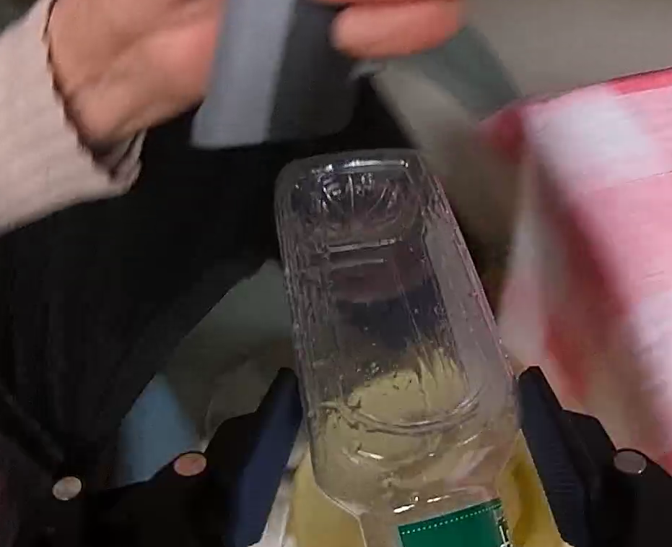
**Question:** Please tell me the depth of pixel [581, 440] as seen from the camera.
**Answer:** Approximately 7.6 cm

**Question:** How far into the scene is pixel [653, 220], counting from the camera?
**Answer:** Approximately 14.9 cm

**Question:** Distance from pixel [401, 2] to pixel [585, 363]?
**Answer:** Approximately 18.1 cm

